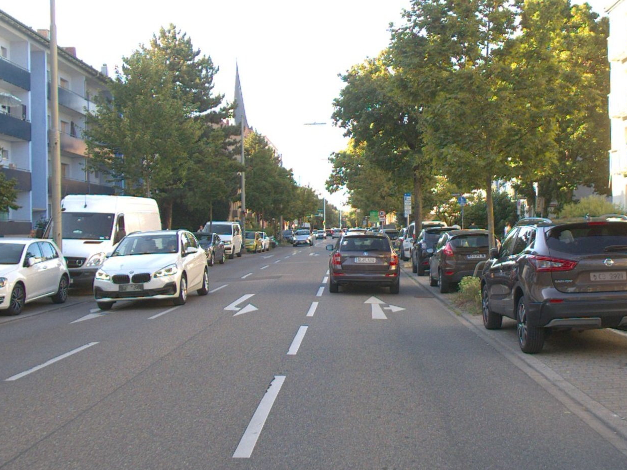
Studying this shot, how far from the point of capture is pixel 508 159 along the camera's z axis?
684 inches

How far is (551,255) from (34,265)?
11819mm

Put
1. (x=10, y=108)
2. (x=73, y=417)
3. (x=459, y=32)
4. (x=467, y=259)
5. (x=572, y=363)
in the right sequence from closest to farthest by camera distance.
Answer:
(x=73, y=417)
(x=572, y=363)
(x=459, y=32)
(x=467, y=259)
(x=10, y=108)

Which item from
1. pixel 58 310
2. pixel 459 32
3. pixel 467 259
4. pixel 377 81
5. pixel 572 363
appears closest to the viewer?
pixel 572 363

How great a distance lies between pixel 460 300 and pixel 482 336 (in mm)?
5471

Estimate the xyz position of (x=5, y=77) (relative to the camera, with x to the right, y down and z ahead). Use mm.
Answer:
(-16381, -8033, 44348)

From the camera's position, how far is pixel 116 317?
15152 mm

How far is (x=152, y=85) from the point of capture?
2852cm

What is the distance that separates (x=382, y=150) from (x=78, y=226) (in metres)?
13.6

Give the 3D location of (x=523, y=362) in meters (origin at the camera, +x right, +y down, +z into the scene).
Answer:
(2.42, 1.40, 9.22)

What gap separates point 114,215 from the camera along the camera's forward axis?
22.7 m

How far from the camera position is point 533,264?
376 inches

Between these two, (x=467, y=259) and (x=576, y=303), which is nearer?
(x=576, y=303)

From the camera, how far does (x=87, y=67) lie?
2206 inches

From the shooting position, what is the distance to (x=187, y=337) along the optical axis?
11.7m

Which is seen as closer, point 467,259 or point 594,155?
point 467,259

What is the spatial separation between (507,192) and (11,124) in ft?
110

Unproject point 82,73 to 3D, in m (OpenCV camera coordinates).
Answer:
(-15.91, -10.68, 57.17)

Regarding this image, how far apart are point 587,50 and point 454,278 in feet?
92.5

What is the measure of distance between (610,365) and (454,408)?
2.83 m

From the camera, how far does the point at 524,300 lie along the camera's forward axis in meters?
10.0

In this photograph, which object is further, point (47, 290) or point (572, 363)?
point (47, 290)

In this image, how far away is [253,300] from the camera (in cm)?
1732
